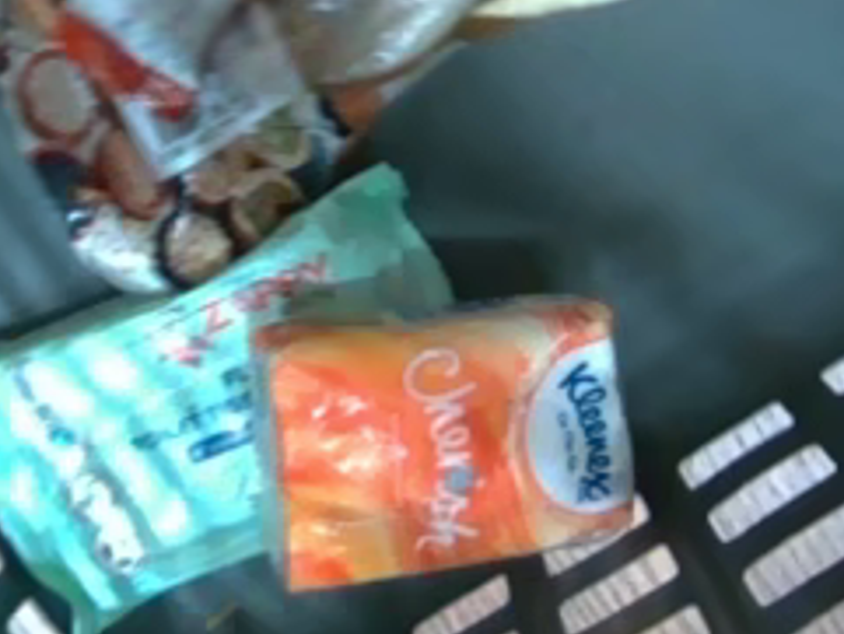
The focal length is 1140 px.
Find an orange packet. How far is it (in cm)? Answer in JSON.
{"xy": [450, 443], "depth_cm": 22.8}
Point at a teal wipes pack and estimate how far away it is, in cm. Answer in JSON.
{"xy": [99, 408], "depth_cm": 26.6}
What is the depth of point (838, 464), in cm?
21.6
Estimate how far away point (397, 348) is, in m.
0.230
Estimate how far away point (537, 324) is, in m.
0.234
